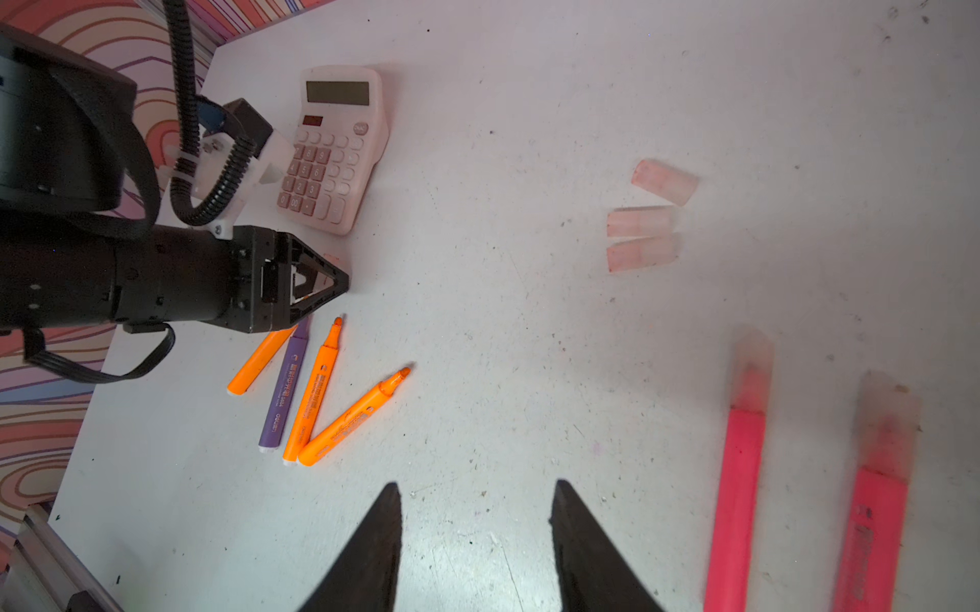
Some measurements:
**Question:** If a spotlight crossed the photo starting at the right edge, would it light the pink calculator before or after lighting the centre?
**Answer:** After

**Question:** Camera's-eye view: which sideways move, left or right, would carry the gripper clear of the pink calculator?
**Answer:** Right

